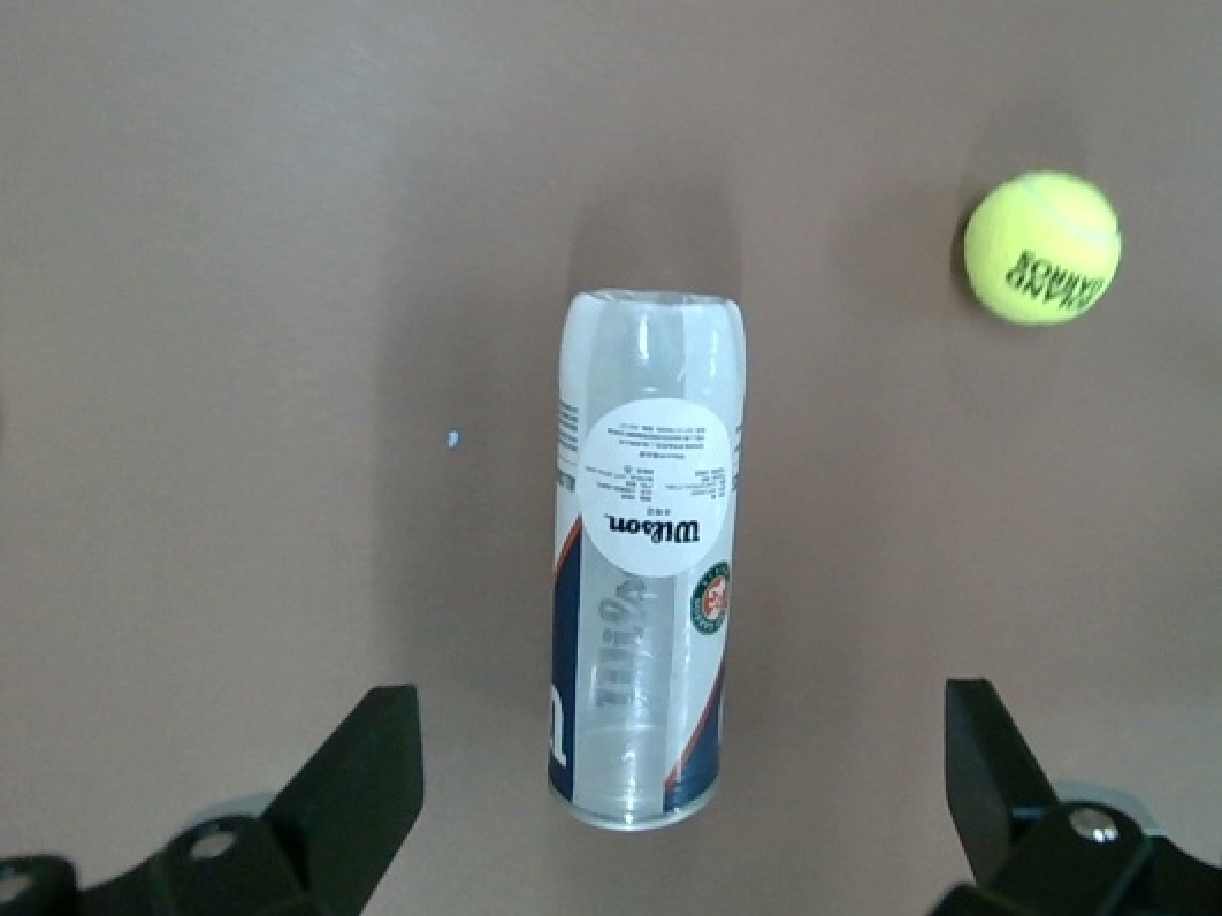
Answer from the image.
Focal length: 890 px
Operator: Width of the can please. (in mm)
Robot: roughly 69 millimetres
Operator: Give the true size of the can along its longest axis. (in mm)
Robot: roughly 213 millimetres
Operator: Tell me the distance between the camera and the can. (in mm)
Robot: roughly 332 millimetres
